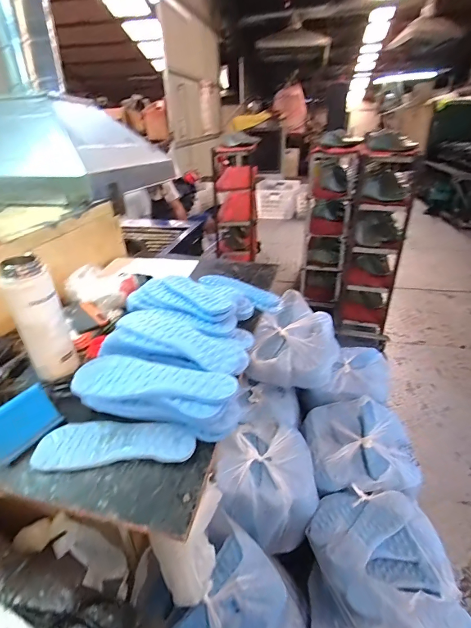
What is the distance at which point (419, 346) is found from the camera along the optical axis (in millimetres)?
1970

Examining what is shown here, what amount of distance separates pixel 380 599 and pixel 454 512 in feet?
2.26

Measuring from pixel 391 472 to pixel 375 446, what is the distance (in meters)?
0.08

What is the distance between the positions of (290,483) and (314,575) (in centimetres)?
24.4

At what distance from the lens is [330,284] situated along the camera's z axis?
2.62m

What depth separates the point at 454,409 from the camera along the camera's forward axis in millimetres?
1600

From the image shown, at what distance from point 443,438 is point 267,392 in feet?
2.94

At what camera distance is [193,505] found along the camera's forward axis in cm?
44.4

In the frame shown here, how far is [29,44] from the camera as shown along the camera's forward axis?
120.7 centimetres

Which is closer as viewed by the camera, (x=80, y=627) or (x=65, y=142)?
(x=80, y=627)

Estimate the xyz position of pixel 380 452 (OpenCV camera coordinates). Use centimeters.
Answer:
(41.1, 39.2, 95.5)

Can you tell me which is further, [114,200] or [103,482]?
[114,200]

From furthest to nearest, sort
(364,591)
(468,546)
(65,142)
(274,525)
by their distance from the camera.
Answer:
(65,142)
(468,546)
(274,525)
(364,591)

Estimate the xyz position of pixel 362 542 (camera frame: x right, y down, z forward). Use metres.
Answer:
(0.295, 0.532, 0.785)

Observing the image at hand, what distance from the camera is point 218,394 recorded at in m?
0.51

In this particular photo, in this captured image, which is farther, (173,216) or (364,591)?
(173,216)

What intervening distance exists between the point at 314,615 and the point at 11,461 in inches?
31.16

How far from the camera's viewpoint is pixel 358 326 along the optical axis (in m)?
1.94

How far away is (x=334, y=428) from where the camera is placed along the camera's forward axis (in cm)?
103.4

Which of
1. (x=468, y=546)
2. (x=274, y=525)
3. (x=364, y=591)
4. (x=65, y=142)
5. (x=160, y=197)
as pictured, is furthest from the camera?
(x=160, y=197)

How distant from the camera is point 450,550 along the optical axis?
1089 millimetres

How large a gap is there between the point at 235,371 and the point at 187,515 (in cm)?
21.8

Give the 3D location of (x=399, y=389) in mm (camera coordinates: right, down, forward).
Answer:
(828, 378, 1701)
